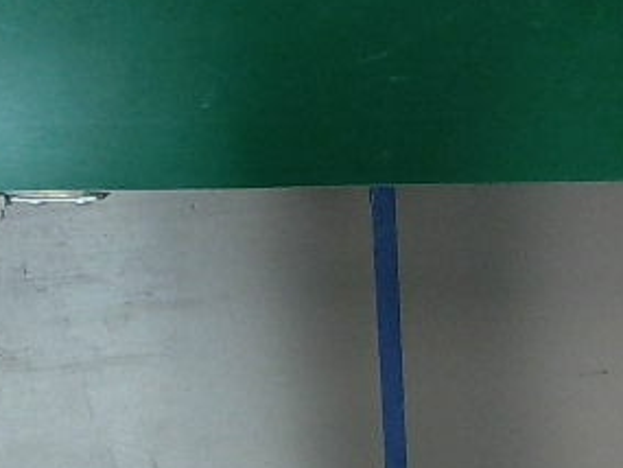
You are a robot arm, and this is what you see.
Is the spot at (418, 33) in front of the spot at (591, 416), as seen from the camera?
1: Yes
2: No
1
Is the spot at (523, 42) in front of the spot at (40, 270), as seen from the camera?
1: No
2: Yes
2
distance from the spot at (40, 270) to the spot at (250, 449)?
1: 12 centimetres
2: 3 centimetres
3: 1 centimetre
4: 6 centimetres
1
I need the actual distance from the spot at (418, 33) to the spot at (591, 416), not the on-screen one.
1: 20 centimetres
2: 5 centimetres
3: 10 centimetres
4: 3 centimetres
1
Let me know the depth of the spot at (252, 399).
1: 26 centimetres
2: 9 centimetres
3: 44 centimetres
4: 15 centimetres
3
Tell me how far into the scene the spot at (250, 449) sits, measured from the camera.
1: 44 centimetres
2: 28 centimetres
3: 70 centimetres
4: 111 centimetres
1
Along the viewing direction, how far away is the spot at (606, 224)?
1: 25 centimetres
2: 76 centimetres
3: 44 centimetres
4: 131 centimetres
3
